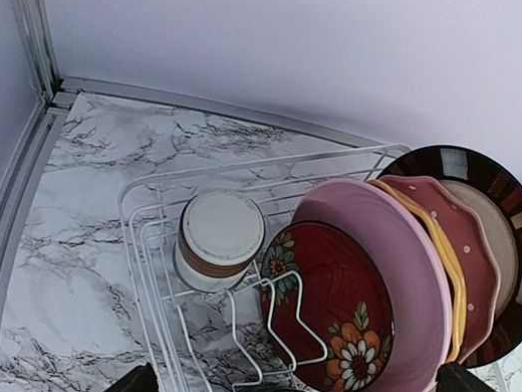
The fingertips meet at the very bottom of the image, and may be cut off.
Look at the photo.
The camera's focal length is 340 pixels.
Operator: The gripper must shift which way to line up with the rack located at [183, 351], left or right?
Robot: left
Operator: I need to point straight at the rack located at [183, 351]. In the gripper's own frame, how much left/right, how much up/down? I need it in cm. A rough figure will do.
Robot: left by 11, down by 16
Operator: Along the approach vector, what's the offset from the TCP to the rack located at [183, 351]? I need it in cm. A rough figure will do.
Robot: 16
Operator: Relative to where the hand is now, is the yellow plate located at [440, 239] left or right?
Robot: right
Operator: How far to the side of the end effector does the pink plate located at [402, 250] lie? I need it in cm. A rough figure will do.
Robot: right by 7
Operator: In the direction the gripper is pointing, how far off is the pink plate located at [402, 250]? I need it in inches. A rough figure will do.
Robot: 5
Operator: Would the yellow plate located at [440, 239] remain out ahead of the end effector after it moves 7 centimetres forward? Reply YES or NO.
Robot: YES.
